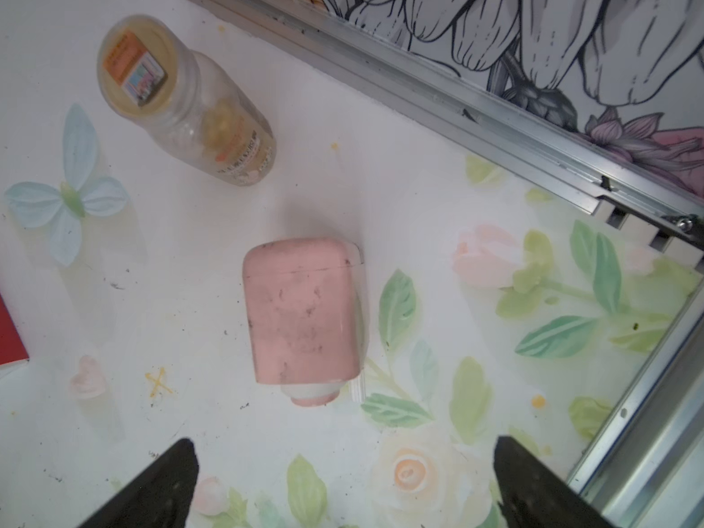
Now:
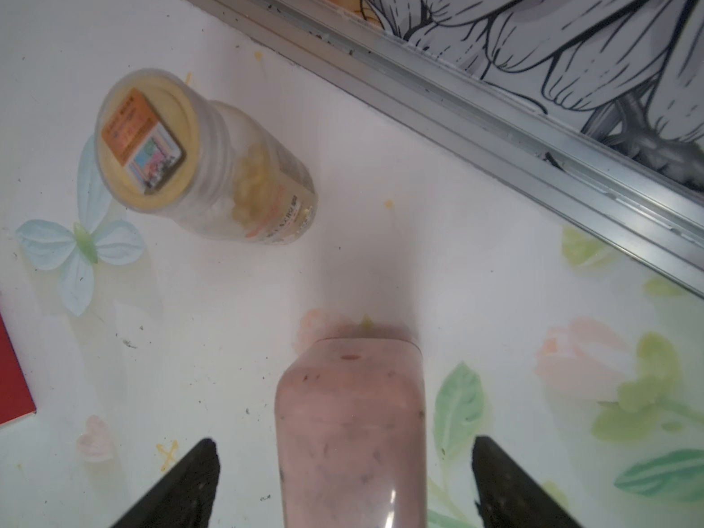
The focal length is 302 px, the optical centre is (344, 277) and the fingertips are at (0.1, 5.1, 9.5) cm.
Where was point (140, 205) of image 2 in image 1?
[133, 116]
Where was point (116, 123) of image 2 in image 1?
[114, 54]
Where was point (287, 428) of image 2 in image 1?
[252, 283]
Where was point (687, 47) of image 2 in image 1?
[529, 9]
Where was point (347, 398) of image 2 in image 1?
[294, 253]
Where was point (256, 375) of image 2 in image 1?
[231, 300]
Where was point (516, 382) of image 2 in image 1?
[439, 280]
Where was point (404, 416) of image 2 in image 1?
[335, 261]
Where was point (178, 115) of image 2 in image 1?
[161, 48]
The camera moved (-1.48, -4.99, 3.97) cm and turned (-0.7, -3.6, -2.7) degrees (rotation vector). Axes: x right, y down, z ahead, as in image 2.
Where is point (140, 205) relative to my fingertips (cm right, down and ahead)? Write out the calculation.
Match in image 1: (133, 116)
Lens distortion: small, but non-square pixels can throw off triangulation
Estimated depth: about 9.4 cm
Right of the camera: about -6.4 cm
Down from the camera: about -2.1 cm
Offset = (right, down, depth) - fingertips = (-6.4, -2.1, 9.4) - (0.1, 5.1, 9.5) = (-6.5, -7.2, -0.1) cm
Would closing now pinch that exact spot? no
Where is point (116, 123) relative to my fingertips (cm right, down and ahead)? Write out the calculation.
Match in image 1: (114, 54)
Lens distortion: small, but non-square pixels can throw off triangulation
Estimated depth: about 9.4 cm
Right of the camera: about -7.1 cm
Down from the camera: about -4.5 cm
Offset = (right, down, depth) - fingertips = (-7.1, -4.5, 9.4) - (0.1, 5.1, 9.5) = (-7.2, -9.6, -0.1) cm
Would closing now pinch that exact spot? no
